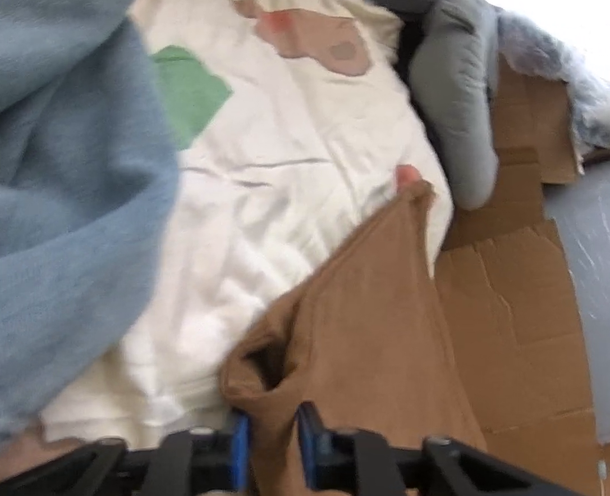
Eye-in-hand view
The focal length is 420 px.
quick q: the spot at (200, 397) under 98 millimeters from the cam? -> no
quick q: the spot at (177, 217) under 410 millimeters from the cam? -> yes
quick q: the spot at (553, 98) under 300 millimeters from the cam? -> no
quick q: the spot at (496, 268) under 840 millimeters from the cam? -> yes
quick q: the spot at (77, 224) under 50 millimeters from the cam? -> no
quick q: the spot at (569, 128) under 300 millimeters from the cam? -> no
